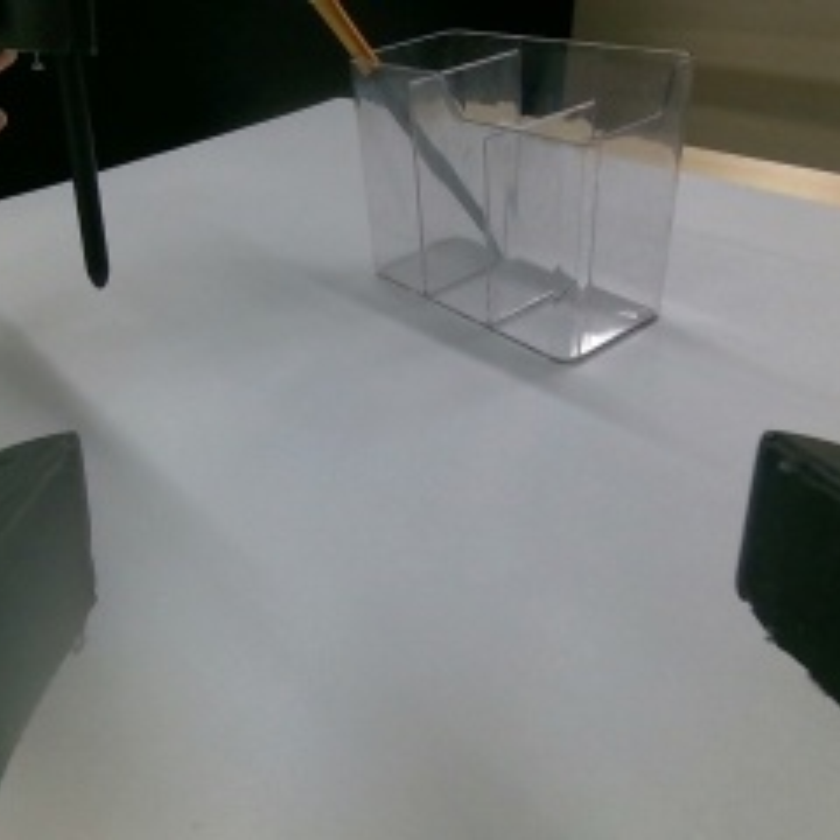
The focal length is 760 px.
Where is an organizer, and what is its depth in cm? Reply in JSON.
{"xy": [523, 131], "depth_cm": 25.4}
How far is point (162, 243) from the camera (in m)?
0.442
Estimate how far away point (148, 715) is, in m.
0.188
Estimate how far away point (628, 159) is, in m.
0.254
